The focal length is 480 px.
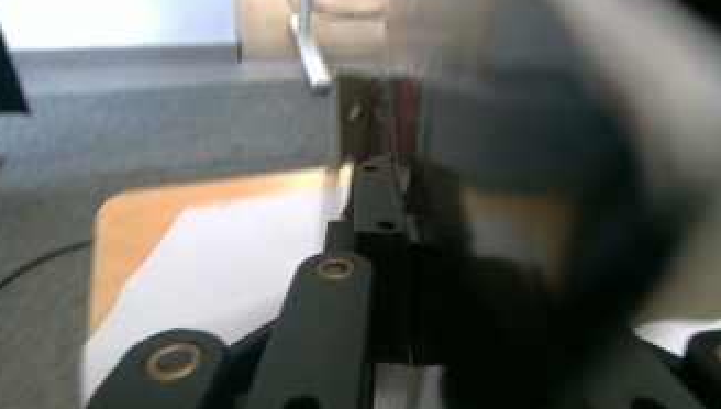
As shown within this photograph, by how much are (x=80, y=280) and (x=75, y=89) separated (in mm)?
772

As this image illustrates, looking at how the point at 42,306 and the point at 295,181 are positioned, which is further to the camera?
the point at 42,306

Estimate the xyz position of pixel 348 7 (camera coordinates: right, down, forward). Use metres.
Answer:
(-0.054, -0.919, 2.218)

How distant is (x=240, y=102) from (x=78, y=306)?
2.703 feet

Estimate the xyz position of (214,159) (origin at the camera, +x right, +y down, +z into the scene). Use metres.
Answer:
(-0.423, -0.131, 1.400)

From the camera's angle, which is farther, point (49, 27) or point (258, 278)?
point (49, 27)

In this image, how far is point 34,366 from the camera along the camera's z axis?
0.945 meters

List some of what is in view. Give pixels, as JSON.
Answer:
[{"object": "magazine", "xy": [530, 161]}]

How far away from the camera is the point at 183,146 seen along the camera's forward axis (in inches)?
56.09

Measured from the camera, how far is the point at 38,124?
1421 millimetres

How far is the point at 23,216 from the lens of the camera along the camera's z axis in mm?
1190

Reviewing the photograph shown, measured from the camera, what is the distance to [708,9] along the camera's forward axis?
1343 millimetres

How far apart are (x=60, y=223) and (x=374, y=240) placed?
52.08 inches

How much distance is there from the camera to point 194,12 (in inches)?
62.50

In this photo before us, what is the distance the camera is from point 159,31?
160.2 centimetres

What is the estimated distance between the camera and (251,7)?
6.881 feet

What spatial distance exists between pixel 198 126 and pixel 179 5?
416mm

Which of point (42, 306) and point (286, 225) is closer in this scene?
point (286, 225)
